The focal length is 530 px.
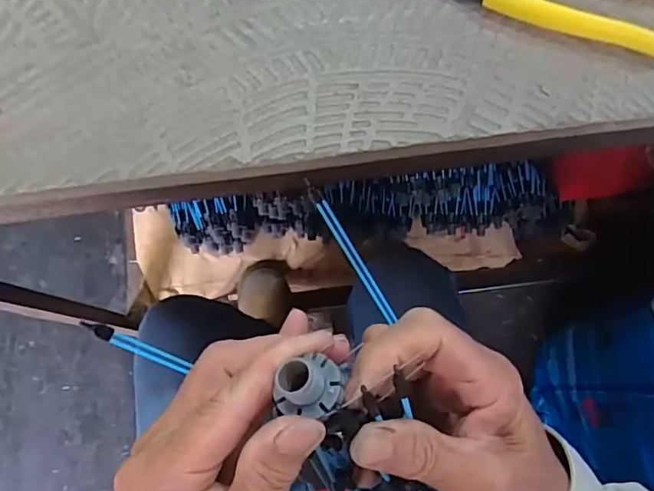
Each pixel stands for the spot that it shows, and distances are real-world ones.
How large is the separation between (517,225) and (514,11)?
0.60 meters

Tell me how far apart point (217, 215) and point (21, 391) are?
62.4 centimetres

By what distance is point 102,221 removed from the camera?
108.2cm

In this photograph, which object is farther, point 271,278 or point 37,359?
point 37,359

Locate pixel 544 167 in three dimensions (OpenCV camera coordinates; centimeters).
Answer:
(32.7, -11.3, 77.9)

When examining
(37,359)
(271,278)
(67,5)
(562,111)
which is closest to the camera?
(562,111)

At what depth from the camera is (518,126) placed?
29.3 cm

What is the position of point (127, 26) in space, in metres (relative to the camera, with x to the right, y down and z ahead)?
(-0.111, -0.122, 0.330)

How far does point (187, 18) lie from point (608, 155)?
0.51 metres

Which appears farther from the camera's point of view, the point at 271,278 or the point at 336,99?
the point at 271,278

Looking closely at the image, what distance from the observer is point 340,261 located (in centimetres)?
87.4

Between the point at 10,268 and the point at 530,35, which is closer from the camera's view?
the point at 530,35

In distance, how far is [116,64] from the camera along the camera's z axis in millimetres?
324

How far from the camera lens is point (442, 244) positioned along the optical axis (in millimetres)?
896

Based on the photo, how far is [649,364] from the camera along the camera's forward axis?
59.2 centimetres

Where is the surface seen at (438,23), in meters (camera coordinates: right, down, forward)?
(0.065, -0.125, 0.315)

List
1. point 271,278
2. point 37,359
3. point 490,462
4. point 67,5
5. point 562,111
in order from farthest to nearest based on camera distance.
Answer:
point 37,359 > point 271,278 > point 67,5 > point 562,111 > point 490,462

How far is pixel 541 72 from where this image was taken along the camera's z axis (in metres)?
0.30

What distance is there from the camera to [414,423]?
0.19 meters

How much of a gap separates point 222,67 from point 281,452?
225 millimetres

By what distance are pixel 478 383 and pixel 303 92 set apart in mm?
193

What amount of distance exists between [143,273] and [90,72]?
0.65 meters

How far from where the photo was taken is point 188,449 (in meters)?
0.17
